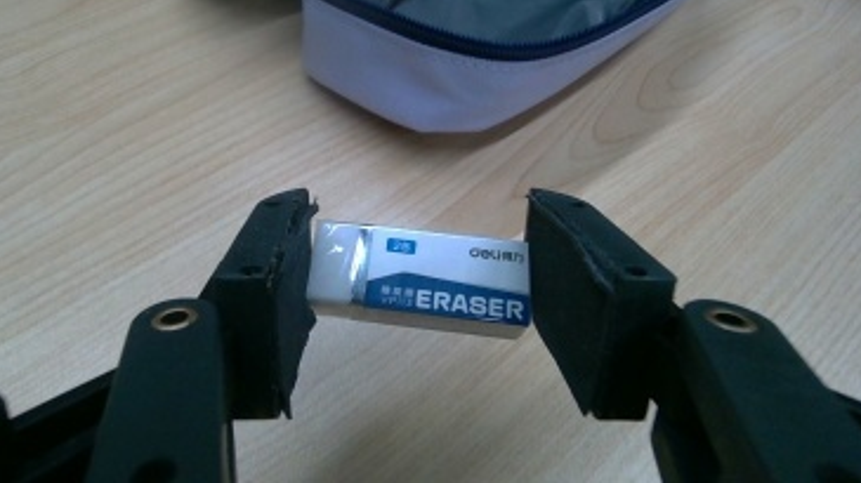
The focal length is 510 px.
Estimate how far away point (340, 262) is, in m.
0.10
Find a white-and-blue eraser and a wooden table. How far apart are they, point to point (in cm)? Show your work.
White-and-blue eraser: at (423, 281), depth ~ 9.3 cm
Wooden table: at (45, 109), depth ~ 20.7 cm
Gap across the image ~ 15.0 cm
Depth gap = 20.7 - 9.3 = 11.4 cm
Total distance = sqrt(gap across the image**2 + depth gap**2) = sqrt(15.0**2 + 11.4**2) = 18.8 cm
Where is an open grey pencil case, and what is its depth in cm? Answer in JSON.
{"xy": [482, 15], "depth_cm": 23.3}
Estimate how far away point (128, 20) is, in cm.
24.5
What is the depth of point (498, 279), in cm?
9.3
